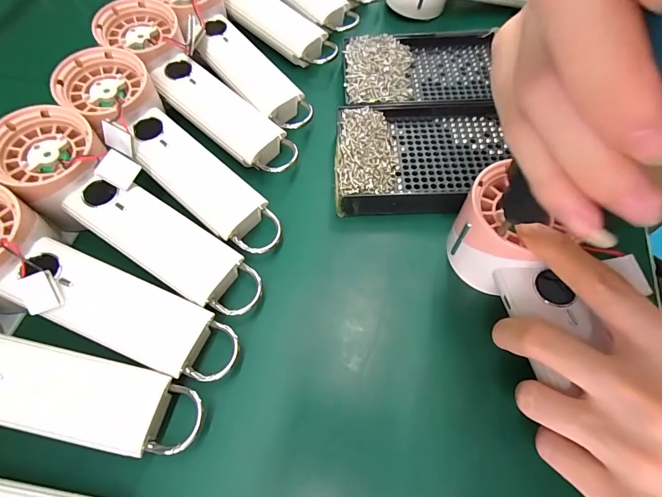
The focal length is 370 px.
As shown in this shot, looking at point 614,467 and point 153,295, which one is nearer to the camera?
point 614,467

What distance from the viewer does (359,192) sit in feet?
0.830

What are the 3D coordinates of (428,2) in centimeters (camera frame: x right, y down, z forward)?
(9.5, -24.0, 36.2)

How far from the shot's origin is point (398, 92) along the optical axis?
0.996 feet

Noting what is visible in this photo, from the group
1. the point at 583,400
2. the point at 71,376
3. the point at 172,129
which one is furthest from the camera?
the point at 172,129

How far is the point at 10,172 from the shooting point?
0.760ft

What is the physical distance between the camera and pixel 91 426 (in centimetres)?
19.1

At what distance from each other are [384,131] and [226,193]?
0.421ft

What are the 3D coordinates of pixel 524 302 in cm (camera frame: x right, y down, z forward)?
(10.2, 2.9, 19.6)

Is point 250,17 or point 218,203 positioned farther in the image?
point 250,17

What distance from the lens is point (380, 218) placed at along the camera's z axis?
0.271 meters

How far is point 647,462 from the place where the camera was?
0.132 metres

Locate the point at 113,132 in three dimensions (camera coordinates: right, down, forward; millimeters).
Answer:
(-144, -77, 245)

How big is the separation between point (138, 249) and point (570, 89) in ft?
0.756

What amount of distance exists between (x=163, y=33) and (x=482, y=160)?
274 mm

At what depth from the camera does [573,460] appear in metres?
0.155

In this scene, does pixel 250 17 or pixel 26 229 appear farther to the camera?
pixel 250 17

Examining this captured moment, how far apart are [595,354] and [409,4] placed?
13.96 inches

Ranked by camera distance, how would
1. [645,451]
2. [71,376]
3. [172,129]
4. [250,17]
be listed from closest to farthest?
[645,451], [71,376], [172,129], [250,17]

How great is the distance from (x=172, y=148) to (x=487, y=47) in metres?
0.282

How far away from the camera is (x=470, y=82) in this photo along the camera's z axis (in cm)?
31.4

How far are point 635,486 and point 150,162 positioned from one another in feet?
0.996

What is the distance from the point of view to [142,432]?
0.191m
